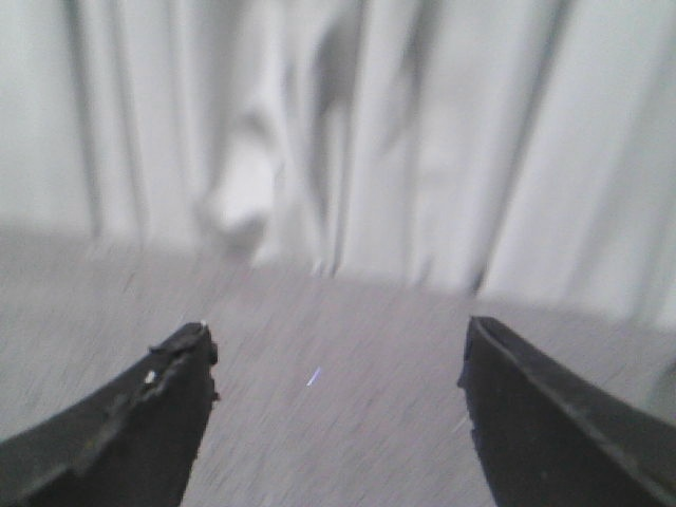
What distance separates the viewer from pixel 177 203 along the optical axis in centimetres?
59.7

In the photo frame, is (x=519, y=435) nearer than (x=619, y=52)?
Yes

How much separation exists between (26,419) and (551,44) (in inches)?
20.42

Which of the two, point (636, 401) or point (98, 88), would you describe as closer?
point (636, 401)

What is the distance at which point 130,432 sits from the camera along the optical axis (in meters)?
0.074

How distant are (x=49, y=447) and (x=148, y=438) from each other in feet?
0.054

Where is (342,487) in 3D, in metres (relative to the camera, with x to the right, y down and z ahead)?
(0.002, 0.158, 0.325)

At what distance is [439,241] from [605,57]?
0.233 metres

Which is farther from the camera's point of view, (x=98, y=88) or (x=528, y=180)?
(x=98, y=88)

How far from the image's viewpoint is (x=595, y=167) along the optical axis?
492 mm

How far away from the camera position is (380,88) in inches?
19.68

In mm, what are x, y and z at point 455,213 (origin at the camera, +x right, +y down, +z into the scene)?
(124, -20, 553)

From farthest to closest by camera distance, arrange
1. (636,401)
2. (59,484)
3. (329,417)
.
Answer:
(636,401) > (329,417) > (59,484)

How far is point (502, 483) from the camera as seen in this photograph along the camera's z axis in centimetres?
9.4

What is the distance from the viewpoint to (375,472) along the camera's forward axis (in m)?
0.337

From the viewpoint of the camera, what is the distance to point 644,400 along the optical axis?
430 millimetres

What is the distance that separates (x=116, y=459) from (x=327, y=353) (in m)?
0.387

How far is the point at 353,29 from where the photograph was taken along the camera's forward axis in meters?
0.501

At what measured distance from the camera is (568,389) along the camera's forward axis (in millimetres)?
81

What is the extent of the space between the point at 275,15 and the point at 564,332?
1.412ft

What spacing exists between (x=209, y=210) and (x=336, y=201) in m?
0.144

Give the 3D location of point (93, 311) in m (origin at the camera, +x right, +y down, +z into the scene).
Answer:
(-0.227, 0.073, 0.486)

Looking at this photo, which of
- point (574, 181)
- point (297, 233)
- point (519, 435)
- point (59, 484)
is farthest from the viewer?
point (297, 233)
